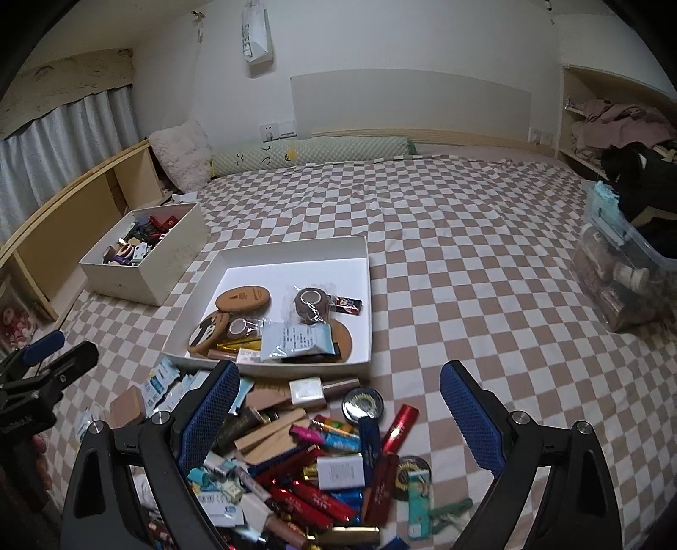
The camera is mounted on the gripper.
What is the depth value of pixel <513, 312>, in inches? 14.4 inches.
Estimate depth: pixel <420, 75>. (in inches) 31.8 inches.
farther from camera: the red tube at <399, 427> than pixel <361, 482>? Yes.
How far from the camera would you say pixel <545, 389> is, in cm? 25.7 centimetres.
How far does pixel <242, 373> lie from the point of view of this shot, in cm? 31.8 centimetres.
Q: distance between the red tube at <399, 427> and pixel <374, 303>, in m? 0.211 metres.
